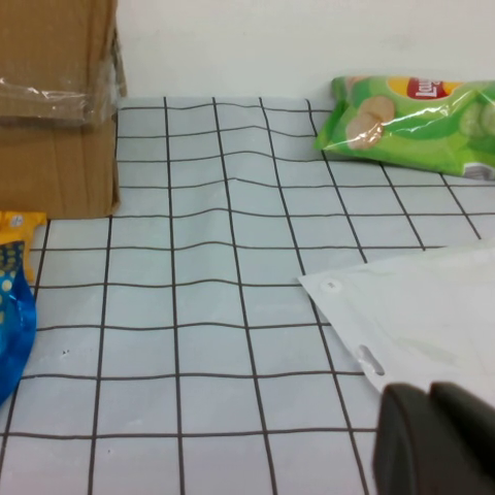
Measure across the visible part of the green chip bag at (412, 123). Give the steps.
Physical size ≈ 7.6 cm
Edges: (411, 166), (415, 79)
Size in pixels = sqrt((415 - 411)^2 + (166 - 79)^2) = 87 px
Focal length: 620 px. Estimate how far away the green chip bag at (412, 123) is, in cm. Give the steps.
Distance from the camera = focal length * physical size / size in pixels = 620 * 7.6 / 87 = 54.2 cm
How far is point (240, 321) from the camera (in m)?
0.43
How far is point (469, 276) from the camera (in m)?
0.48
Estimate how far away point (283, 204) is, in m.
0.53
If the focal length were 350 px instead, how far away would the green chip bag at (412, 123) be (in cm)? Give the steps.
Distance from the camera = focal length * physical size / size in pixels = 350 * 7.6 / 87 = 30.6 cm
